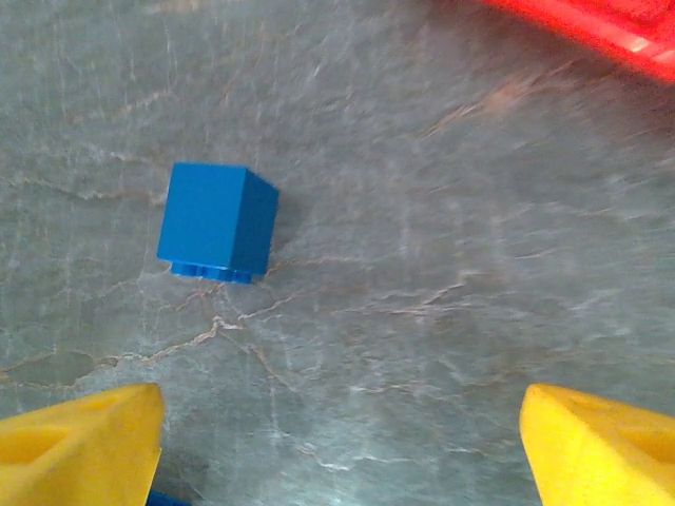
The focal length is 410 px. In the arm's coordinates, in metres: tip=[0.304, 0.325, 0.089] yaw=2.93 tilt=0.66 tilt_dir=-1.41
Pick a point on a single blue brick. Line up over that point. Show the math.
Single blue brick: at (218, 224)
Going straight down, the gripper lands at: (392, 367)
Gap right in the picture ~ -0.057 m
Gap up in the picture ~ 0.053 m
Picture right, in the arm's axes = (cos(yaw), sin(yaw)) = (cos(2.93), sin(2.93)) = (-0.978, 0.210)
Picture up, in the arm's axes = (-sin(yaw), cos(yaw)) = (-0.210, -0.978)
Move = gap right * picture right + gap up * picture up = -0.057 * (-0.978, 0.210) + 0.053 * (-0.210, -0.978) = (0.045, -0.064) m
Goal = tip + move = (0.304, 0.325) + (0.045, -0.064) = (0.349, 0.261) m
Length of the move = sqrt(0.045**2 + (-0.064)**2) = 0.078 m
Lined up before moving (within 0.02 m)? 0.078 >= 0.02, so no
